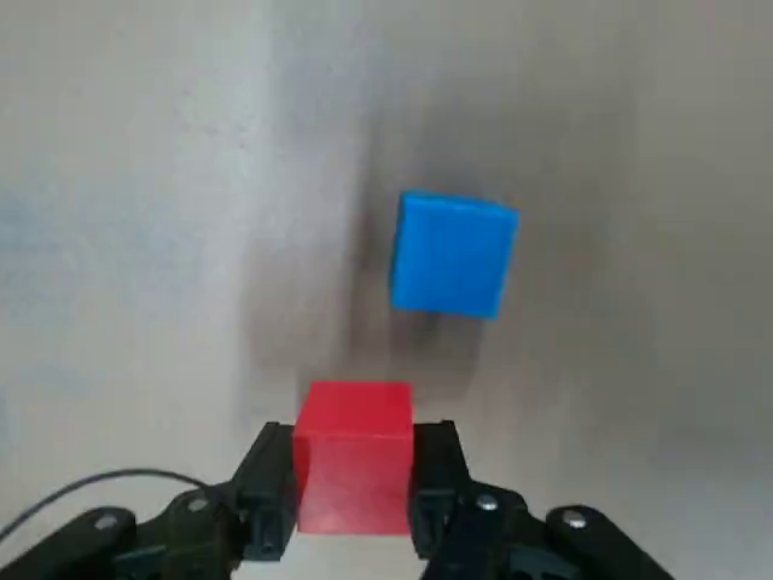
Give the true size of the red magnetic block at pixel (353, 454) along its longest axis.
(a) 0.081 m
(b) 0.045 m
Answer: (b)
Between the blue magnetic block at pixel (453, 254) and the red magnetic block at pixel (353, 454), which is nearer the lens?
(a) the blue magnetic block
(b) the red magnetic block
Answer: (b)
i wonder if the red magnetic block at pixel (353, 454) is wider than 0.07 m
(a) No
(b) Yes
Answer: (a)
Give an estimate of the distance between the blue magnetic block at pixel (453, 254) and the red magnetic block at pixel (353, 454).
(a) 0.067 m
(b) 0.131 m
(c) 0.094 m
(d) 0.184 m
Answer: (a)
